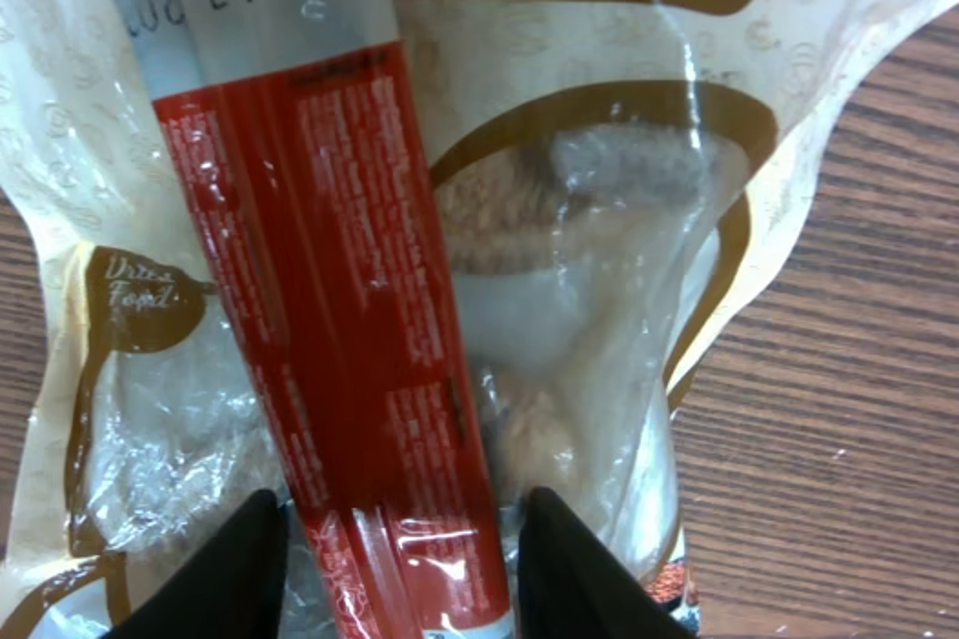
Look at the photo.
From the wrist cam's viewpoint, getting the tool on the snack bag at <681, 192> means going up.
